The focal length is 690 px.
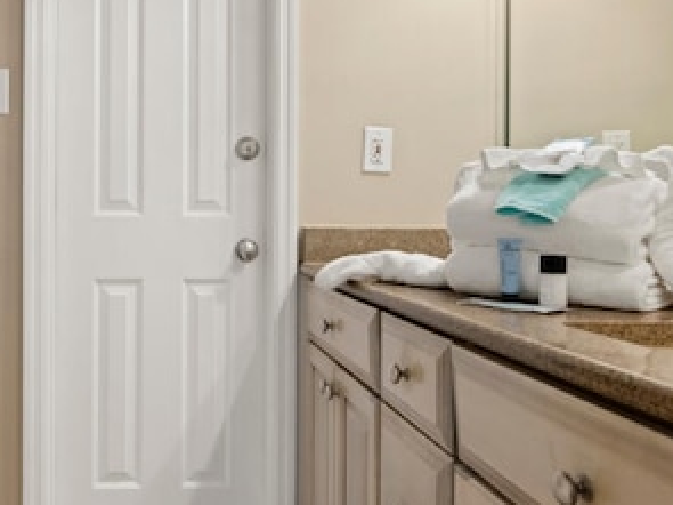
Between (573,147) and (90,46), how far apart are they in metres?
1.24

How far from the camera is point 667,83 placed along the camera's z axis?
61.4 inches

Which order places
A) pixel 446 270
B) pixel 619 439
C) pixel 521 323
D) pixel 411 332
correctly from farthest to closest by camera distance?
pixel 446 270 > pixel 411 332 > pixel 521 323 > pixel 619 439

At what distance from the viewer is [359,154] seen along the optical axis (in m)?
2.01

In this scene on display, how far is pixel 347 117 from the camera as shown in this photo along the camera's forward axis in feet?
6.55

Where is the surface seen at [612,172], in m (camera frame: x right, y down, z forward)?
(0.44, -0.14, 1.27)

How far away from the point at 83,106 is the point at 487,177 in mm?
1102

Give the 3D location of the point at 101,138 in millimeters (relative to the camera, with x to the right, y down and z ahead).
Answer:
(-656, -319, 1842)

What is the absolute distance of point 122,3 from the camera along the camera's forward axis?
1834mm

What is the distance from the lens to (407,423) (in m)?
1.19

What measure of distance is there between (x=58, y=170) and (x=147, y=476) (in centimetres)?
90

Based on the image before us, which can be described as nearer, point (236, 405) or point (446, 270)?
point (446, 270)

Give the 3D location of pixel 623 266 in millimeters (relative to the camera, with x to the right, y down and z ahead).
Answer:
(441, 18, 1242)

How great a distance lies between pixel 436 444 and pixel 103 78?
52.3 inches

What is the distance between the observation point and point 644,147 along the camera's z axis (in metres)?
1.66

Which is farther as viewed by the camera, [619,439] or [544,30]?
[544,30]

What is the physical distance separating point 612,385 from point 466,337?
319mm

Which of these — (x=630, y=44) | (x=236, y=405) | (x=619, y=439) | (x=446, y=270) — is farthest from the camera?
(x=236, y=405)

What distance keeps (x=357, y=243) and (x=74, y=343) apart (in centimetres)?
83

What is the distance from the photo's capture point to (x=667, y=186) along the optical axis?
4.23 ft

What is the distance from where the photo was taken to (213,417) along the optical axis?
6.42 feet

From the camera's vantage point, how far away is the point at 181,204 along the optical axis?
6.27 ft
